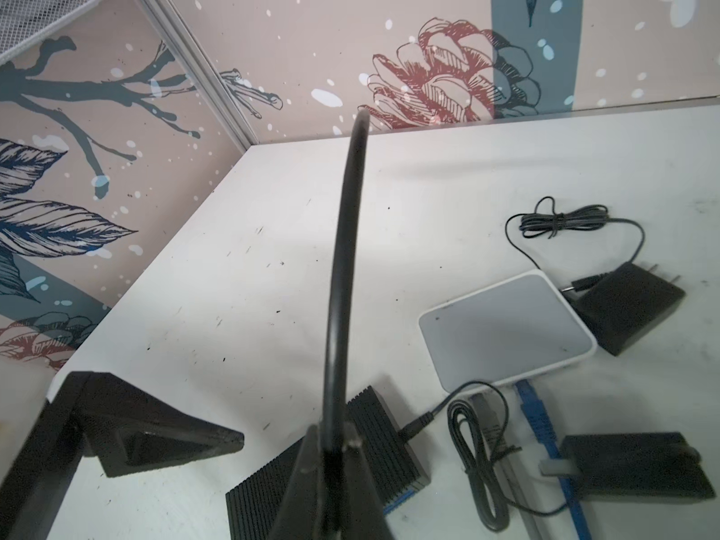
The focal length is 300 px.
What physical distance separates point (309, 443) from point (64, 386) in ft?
0.429

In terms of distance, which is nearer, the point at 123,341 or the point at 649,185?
the point at 649,185

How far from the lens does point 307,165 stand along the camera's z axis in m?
0.531

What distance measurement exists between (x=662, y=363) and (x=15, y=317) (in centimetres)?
79.7

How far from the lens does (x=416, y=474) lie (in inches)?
7.79

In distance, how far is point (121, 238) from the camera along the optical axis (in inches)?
21.80

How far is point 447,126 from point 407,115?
0.067 meters

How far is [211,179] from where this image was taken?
26.97 inches

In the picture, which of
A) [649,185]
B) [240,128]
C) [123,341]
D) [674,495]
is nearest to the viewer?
[674,495]

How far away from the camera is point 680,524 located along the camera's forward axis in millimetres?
173

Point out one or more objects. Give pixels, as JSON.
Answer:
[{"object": "black cable", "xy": [345, 261]}]

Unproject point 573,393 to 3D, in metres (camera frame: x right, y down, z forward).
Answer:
(0.141, 0.077, 0.218)

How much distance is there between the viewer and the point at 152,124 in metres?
0.566

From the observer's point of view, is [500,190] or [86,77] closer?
[500,190]

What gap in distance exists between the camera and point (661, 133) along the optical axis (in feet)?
1.019

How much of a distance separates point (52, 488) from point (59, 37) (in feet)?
2.139

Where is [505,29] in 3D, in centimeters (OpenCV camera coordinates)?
(16.8, -26.5, 37.1)

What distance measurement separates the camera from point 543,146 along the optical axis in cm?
35.4
